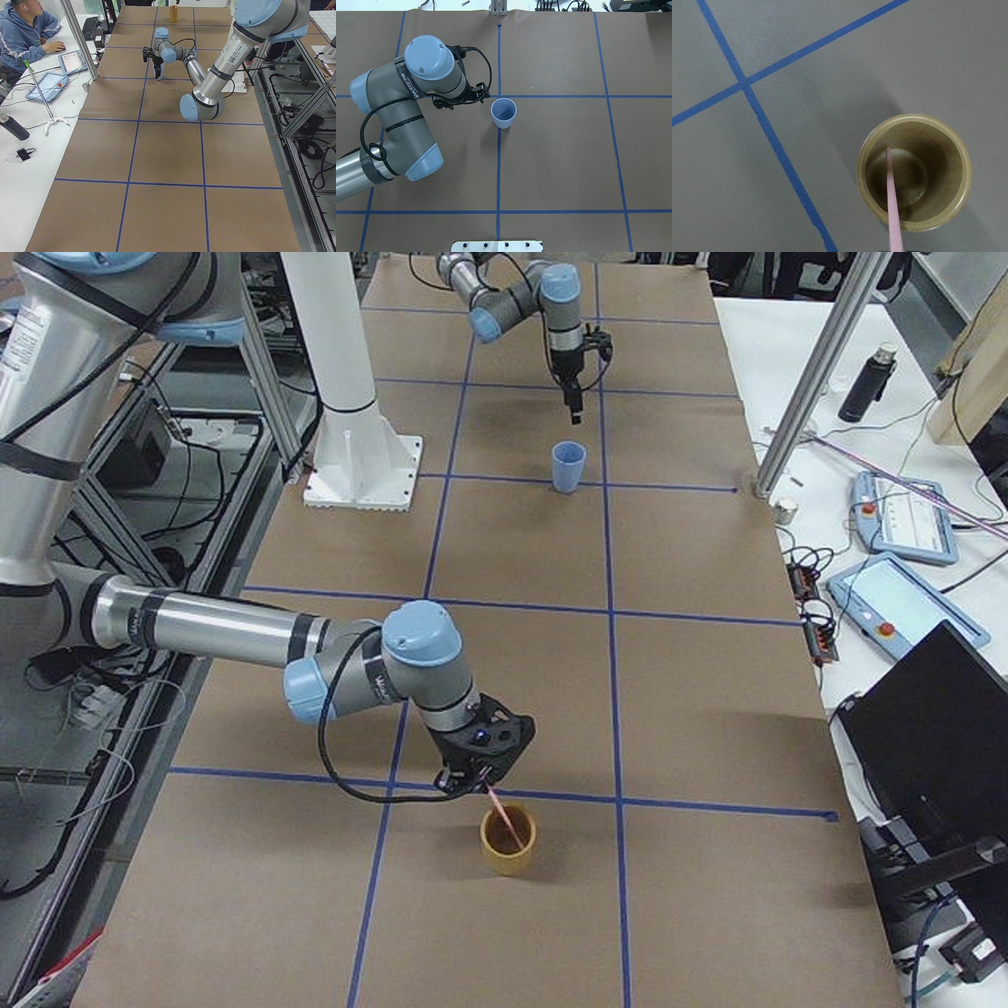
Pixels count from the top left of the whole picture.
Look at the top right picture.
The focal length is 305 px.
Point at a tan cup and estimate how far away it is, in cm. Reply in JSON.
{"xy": [961, 173], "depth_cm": 22.2}
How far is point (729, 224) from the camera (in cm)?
32.1
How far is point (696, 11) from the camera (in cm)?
38.9
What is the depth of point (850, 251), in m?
0.317
